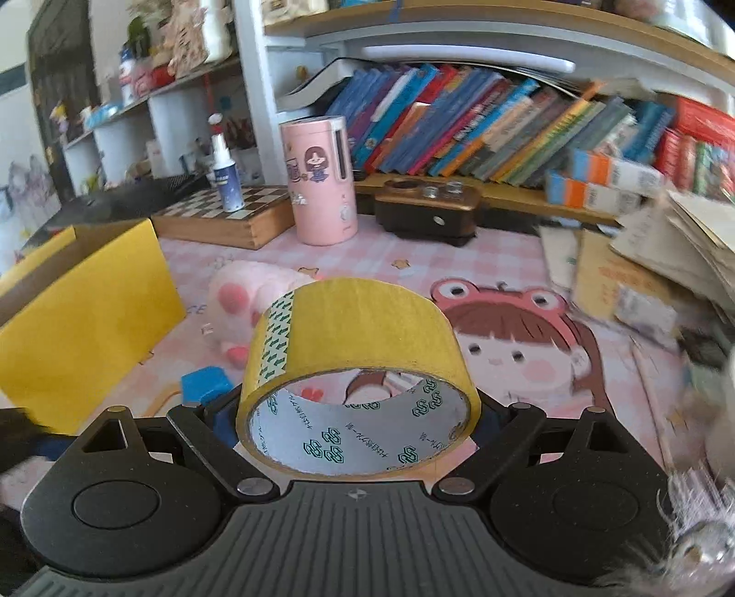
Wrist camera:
Is the point at <165, 209> nearer than 70 centimetres to the camera or not? Write 1 for yes and 0 for no. 1
Which is further into the scene, the point at <537, 74> or the point at <72, 298>? point at <537, 74>
Where along the depth axis is the point at <305, 152>, counting from the camera (cm)? Leave out the unit. 37
Please give distance of the point at <165, 209> from the point at <600, 340>. Give it in cm. Leave out the unit. 69
What's the depth of the point at <357, 459> in this frame (cm)? Leave out the unit. 12
Is the point at <600, 340> nearer the camera than the point at <99, 142>, or is it the reverse? point at <600, 340>
